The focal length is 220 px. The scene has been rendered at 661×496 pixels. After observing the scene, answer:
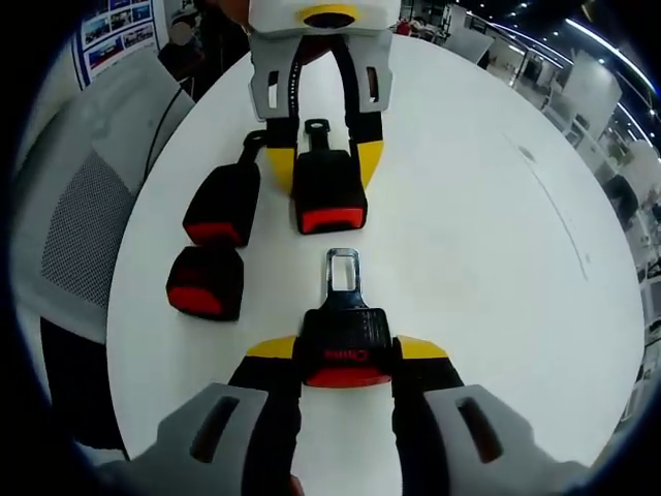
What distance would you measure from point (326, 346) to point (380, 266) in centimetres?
7.5

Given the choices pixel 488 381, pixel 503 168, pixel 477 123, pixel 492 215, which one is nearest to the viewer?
pixel 488 381

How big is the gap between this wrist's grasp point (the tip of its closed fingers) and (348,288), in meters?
0.039

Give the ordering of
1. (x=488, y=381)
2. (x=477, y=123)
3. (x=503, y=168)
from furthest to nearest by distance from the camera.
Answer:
1. (x=477, y=123)
2. (x=503, y=168)
3. (x=488, y=381)

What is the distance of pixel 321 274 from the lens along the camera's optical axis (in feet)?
0.504

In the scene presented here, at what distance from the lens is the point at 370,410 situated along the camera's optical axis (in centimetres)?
10.9

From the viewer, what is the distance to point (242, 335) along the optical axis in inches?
5.06

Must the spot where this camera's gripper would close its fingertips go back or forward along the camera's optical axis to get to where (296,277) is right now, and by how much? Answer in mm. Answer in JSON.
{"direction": "forward", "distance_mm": 26}

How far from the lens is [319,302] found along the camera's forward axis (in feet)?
0.471

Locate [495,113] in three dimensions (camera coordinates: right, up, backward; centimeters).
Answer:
(34.7, 29.3, -31.5)

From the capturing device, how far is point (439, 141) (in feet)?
0.814

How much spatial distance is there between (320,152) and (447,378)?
0.590ft

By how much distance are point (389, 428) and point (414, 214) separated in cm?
17.2

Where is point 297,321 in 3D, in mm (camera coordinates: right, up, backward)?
(-25, -49, -136)

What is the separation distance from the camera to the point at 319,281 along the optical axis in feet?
0.496

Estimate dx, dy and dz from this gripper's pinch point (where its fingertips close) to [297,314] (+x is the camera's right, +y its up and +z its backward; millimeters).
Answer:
(-29, 17, -13)

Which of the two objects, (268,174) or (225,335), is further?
(268,174)

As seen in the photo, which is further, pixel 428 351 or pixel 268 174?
pixel 268 174

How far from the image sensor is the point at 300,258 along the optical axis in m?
0.159

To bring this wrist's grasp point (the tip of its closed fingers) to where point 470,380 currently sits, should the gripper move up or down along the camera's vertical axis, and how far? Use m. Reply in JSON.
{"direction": "down", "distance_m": 0.036}

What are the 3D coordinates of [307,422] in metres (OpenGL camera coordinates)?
(-0.018, -0.108, -0.103)

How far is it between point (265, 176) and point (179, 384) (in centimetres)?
19.8

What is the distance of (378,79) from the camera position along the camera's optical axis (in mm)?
111

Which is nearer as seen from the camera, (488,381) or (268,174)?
(488,381)

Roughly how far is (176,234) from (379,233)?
18.2cm

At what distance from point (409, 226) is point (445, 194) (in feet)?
0.218

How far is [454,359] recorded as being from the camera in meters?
0.126
